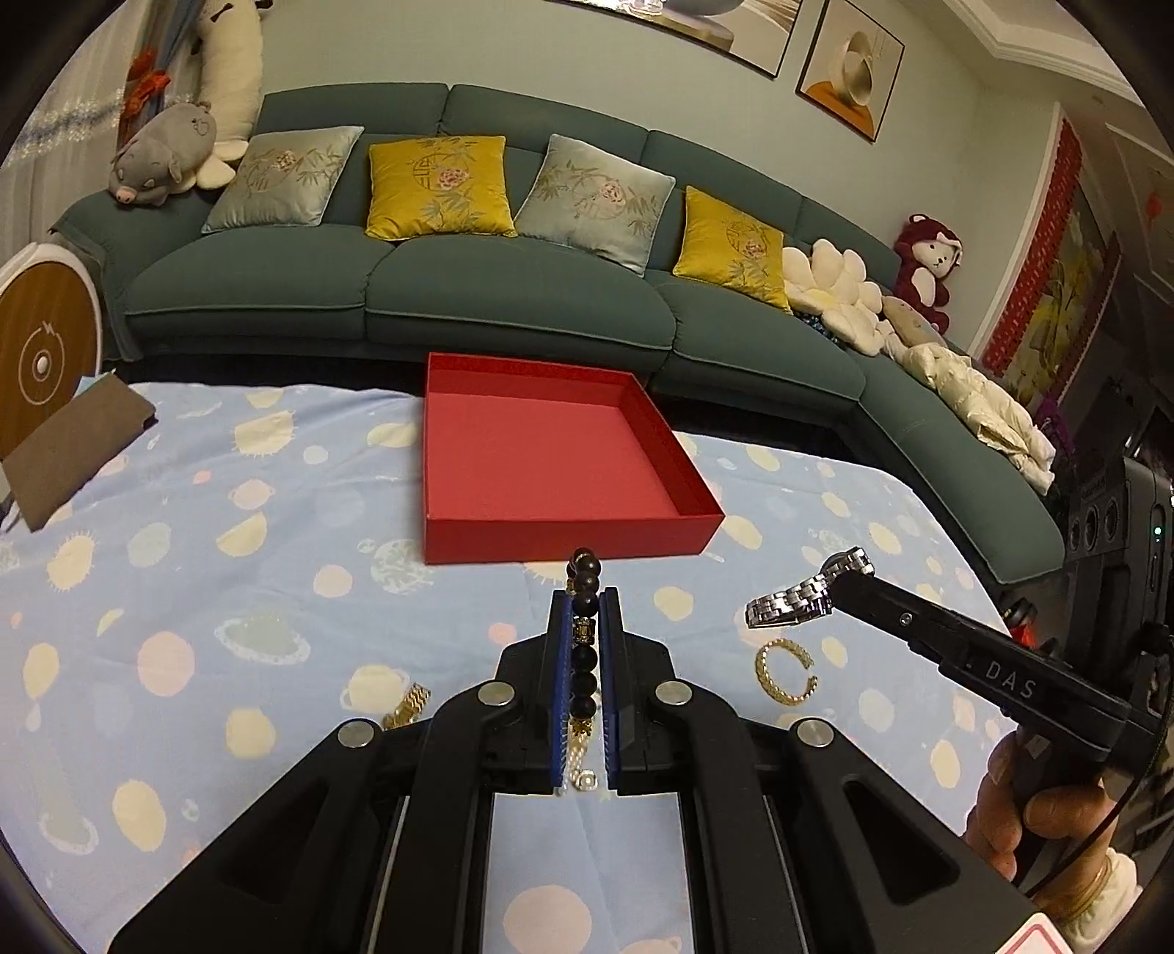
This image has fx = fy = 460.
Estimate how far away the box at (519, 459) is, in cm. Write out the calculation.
Real span ≈ 25.0 cm
Edges: (423, 459), (688, 459)
Span in the image = 688 − 423 = 265 px
Distance = focal length × real span / span in the image = 460 × 25.0 / 265 = 43.4 cm
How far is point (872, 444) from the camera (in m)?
1.168
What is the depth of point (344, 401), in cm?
41.4
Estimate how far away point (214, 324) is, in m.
0.706
